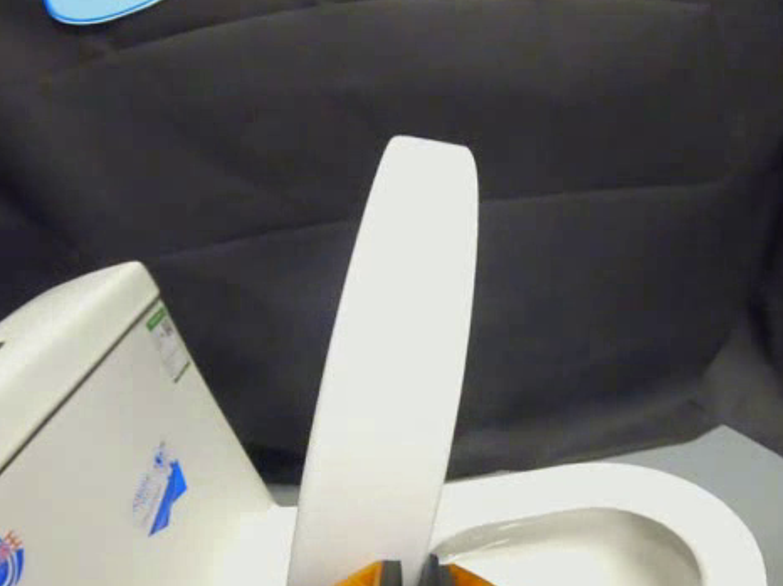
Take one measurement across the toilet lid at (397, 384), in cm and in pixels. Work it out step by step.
Physical span ≈ 3.6 cm
Edge pixels: (322, 371), (460, 396)
Apparent span = sqrt((460 - 322)^2 + (396 - 371)^2) = 140 px
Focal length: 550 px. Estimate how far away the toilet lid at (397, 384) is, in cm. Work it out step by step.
Distance = focal length * physical span / apparent span = 550 * 3.6 / 140 = 14.1 cm
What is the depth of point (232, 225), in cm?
76.0
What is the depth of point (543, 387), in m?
1.02
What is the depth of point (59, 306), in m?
0.35
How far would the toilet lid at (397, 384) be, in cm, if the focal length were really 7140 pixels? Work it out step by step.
Distance = focal length * physical span / apparent span = 7140 * 3.6 / 140 = 183.6 cm
